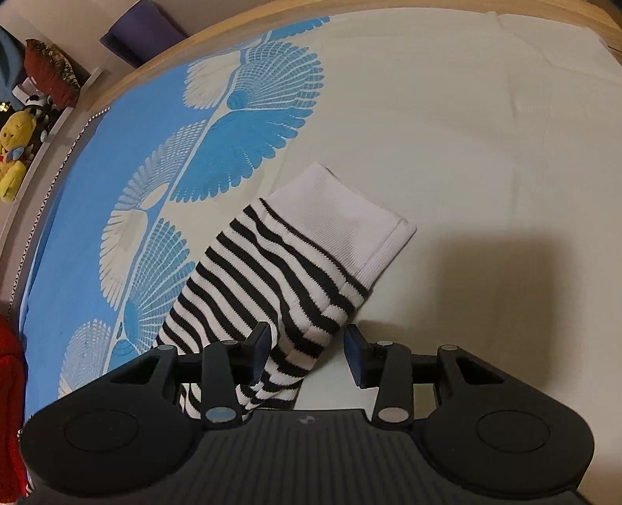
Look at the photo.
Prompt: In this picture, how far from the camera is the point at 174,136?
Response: 14.2 inches

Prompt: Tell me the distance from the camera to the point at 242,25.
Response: 14.7 inches

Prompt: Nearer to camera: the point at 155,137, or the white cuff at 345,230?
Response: the white cuff at 345,230

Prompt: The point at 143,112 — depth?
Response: 18.5 inches

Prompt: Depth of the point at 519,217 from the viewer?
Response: 5.8 inches

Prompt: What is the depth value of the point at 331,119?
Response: 9.6 inches

